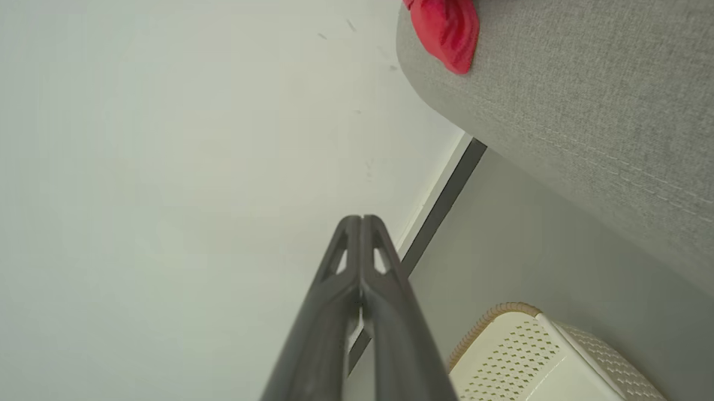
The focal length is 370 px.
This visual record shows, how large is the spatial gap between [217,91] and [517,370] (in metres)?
0.616

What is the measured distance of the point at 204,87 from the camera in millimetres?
581

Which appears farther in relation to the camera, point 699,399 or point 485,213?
point 485,213

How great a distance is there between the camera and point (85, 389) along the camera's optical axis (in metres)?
0.837

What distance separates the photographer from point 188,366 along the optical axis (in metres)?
0.862

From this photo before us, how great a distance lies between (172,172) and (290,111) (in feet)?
0.752

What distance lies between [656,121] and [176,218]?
0.704m

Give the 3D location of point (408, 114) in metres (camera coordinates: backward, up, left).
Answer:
(-0.660, 0.155, -0.092)

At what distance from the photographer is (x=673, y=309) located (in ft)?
1.227

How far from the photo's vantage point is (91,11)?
1.659ft

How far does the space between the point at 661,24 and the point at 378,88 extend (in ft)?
1.660

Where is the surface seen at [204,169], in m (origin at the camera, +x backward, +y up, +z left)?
(-0.642, 0.053, 0.263)

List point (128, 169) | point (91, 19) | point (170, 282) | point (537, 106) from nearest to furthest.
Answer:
point (537, 106), point (91, 19), point (128, 169), point (170, 282)

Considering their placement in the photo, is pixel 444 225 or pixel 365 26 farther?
pixel 444 225

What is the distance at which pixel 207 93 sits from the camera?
586 mm

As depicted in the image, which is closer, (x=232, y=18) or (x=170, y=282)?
(x=232, y=18)

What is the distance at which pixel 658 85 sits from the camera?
146mm

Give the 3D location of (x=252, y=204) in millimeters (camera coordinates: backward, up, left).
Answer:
(-690, -8, 195)

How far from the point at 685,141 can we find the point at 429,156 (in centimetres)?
57.1

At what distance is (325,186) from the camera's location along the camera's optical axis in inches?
27.56

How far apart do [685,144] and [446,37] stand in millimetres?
173

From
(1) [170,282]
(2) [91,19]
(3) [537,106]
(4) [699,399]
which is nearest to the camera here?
(3) [537,106]

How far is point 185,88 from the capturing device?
576 millimetres
